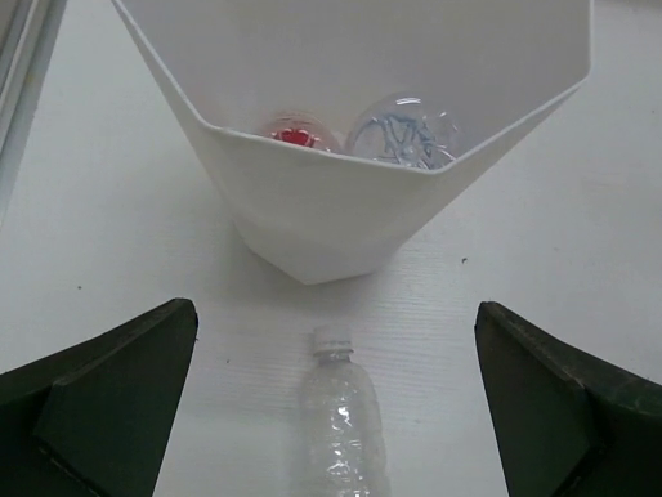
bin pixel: 336,216
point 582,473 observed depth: 8 cm.
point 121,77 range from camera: 51 cm.
